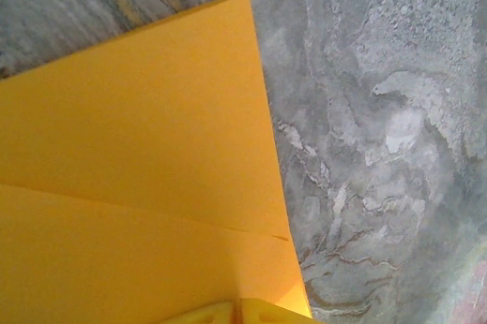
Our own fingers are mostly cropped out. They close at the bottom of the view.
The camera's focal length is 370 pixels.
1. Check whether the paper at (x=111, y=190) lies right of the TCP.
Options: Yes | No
No
